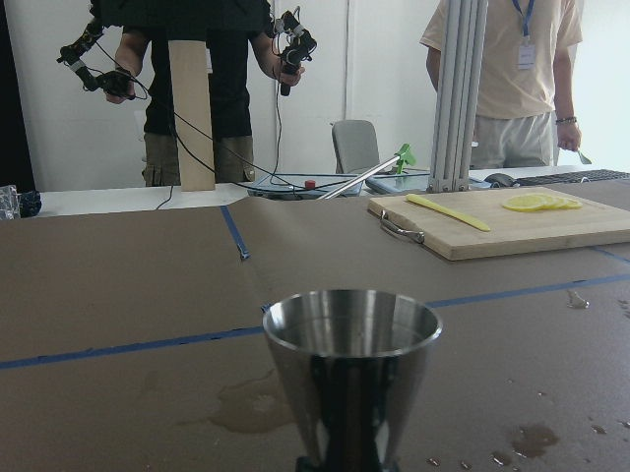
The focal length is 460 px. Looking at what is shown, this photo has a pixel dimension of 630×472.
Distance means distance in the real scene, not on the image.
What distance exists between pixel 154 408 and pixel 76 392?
5.5 centimetres

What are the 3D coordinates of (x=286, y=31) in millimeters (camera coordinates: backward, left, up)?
(-1273, 79, 576)

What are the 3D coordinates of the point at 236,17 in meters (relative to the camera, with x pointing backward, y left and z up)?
(-1.185, 0.204, 0.574)

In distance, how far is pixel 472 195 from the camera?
730mm

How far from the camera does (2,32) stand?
1978 millimetres

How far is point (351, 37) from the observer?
103.00 inches

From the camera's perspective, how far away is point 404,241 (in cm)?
56.4

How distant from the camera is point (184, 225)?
2.048ft

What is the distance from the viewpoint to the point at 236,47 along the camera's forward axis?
1.562 m

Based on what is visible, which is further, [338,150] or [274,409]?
[338,150]

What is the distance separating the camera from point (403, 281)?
44.8cm

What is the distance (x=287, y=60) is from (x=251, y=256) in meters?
0.967

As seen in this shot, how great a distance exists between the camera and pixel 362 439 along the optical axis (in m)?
0.176

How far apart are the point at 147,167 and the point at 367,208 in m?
1.191

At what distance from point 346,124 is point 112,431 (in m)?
2.070

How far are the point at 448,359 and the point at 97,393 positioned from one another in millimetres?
231

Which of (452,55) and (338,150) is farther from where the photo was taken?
(338,150)

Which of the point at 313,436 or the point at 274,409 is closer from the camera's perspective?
the point at 313,436

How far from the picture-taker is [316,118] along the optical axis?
270.1 centimetres

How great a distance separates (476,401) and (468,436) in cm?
3.3

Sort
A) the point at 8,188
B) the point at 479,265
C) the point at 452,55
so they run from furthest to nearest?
the point at 8,188 > the point at 452,55 > the point at 479,265

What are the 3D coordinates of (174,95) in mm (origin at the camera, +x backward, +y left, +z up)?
(-1203, 369, 376)

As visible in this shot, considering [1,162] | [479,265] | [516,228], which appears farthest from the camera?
[1,162]
